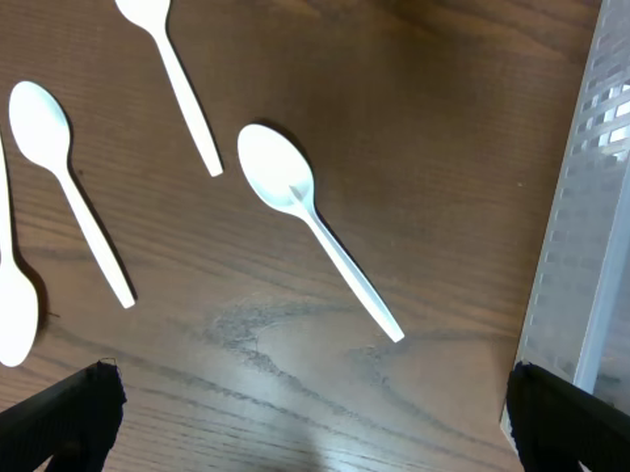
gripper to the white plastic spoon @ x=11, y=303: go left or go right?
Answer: left
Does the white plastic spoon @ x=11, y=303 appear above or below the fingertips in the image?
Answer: above
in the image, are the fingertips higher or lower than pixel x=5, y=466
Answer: higher
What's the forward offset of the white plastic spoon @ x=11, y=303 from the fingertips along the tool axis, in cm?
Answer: 16.2
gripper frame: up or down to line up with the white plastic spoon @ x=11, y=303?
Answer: down
